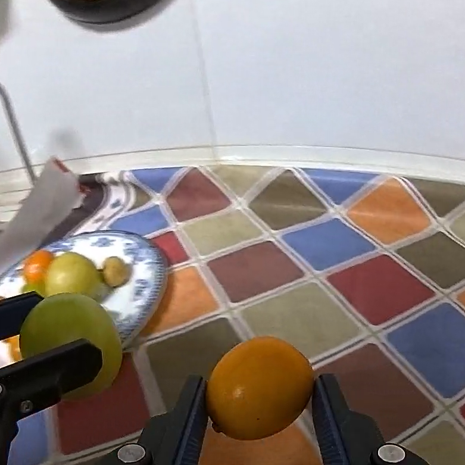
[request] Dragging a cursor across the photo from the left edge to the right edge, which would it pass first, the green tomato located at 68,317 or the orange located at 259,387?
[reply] the green tomato
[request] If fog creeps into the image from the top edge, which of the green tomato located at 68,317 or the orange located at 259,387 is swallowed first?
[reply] the green tomato
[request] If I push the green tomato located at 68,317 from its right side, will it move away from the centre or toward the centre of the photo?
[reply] away from the centre
